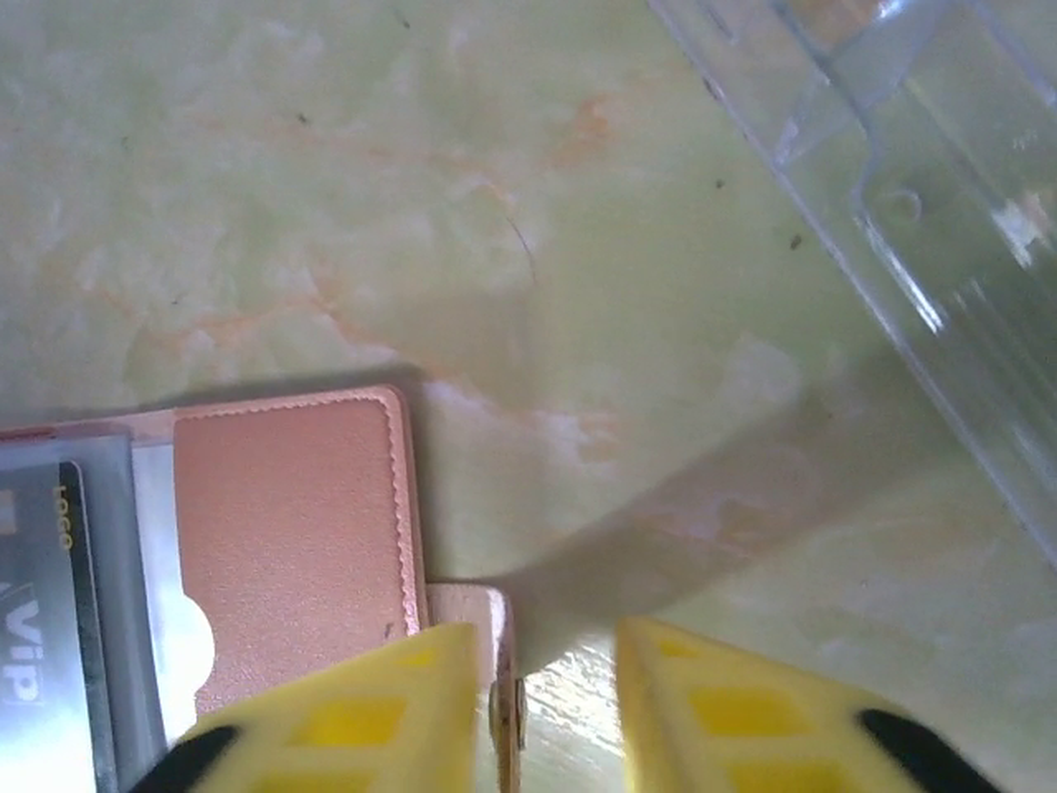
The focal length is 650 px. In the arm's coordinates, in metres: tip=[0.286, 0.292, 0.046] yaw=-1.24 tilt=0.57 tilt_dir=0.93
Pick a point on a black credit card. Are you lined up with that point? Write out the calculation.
Black credit card: pixel (56, 742)
Going straight down, the gripper lands at: (599, 592)
Error right in the picture ≈ -0.135 m
Error up in the picture ≈ -0.045 m
Picture right, in the arm's axes = (cos(yaw), sin(yaw)) = (cos(-1.24), sin(-1.24)) = (0.325, -0.946)
Picture up, in the arm's axes = (-sin(yaw), cos(yaw)) = (0.946, 0.325)
Move = error right * picture right + error up * picture up = -0.135 * (0.325, -0.946) + (-0.045) * (0.946, 0.325) = (-0.086, 0.113) m
New position = tip + move = (0.286, 0.292) + (-0.086, 0.113) = (0.200, 0.405) m
Length of the move = sqrt((-0.086)^2 + 0.113^2) = 0.142 m
Lined up (within 0.02 m)? 0.142 >= 0.02, so no
